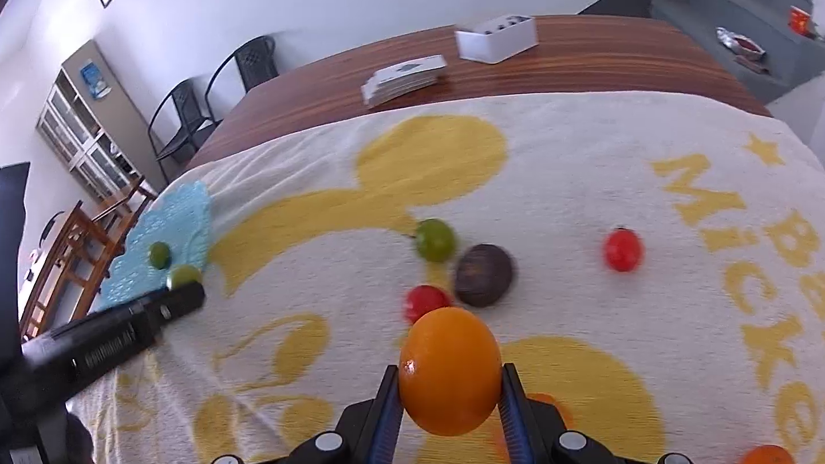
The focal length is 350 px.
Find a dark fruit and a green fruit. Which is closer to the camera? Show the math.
Dark fruit: pixel (484, 275), depth ≈ 20.6 cm
Green fruit: pixel (436, 241), depth ≈ 23.2 cm
Compare the depths: 20.6 < 23.2
Closer to the camera: dark fruit
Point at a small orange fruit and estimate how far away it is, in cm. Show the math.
Pixel: (449, 355)
Endpoints: (450, 307), (450, 435)
Size in the image = 435 − 307 = 128 px
True size ≈ 4.1 cm
Depth = focal length × true size ÷ size in the image = 350 × 4.1 ÷ 128 = 11.2 cm
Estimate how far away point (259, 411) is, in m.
0.20
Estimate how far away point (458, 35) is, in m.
0.42
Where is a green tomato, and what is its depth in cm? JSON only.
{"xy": [182, 275], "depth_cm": 17.4}
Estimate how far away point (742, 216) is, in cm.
20.8
